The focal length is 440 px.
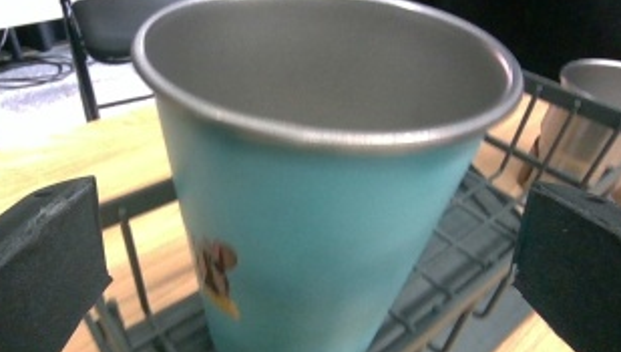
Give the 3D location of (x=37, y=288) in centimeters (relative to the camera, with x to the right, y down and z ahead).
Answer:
(-4.2, 1.7, 6.3)

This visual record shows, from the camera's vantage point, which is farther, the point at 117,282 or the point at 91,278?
the point at 117,282

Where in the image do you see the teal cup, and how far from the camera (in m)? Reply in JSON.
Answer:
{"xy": [314, 234], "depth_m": 0.088}

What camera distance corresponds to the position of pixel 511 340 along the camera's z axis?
230 mm

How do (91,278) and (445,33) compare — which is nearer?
(91,278)

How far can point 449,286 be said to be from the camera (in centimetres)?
21.9

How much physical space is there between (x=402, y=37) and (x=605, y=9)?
1.207 meters

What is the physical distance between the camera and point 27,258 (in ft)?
0.199

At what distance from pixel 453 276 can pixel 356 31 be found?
14.0 cm

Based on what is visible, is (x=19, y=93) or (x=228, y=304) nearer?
(x=228, y=304)

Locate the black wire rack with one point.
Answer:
(455, 274)

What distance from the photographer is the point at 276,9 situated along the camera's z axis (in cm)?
13.4

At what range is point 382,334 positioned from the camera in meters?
0.194

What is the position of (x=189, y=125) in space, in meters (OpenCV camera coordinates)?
(-0.023, -0.010, 0.081)

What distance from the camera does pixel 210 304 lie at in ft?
0.415

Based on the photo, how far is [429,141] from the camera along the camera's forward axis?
0.245 ft

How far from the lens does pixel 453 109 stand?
122mm

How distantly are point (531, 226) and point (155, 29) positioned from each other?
9.6cm
